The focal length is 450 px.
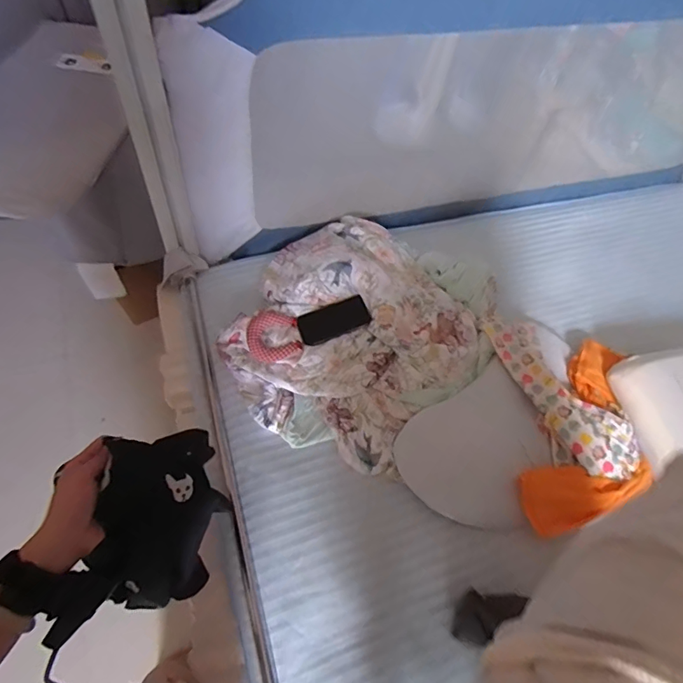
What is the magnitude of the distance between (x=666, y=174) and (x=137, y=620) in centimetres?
203.7

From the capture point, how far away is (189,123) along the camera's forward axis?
0.860m

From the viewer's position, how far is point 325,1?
0.787 meters

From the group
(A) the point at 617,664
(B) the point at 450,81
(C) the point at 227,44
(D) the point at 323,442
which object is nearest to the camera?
(A) the point at 617,664

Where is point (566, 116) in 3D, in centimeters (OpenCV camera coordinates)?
(84.7, -84.7, 168.2)

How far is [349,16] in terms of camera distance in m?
0.835

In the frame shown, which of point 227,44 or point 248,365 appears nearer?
point 227,44

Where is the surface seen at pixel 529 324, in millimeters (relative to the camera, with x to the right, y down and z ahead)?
(466, -43, 1107)

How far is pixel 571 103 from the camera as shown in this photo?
169.9 cm

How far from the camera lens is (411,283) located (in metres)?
1.034

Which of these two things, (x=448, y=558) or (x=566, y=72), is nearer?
(x=448, y=558)

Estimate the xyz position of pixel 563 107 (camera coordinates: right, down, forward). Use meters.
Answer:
(0.849, -0.893, 1.705)

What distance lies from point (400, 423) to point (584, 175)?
4.364ft

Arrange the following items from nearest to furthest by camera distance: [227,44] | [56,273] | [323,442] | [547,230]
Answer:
[227,44], [323,442], [547,230], [56,273]

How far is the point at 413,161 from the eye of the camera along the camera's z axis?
2163 mm

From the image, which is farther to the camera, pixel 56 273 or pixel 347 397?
pixel 56 273

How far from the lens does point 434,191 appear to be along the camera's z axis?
2126 mm

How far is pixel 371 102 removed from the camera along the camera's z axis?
1956 millimetres

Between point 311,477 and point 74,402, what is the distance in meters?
1.317

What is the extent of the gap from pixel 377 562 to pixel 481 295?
63.0 centimetres

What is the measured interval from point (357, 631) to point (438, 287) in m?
0.740

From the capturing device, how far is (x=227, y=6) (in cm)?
72.4

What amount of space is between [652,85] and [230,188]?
1547mm
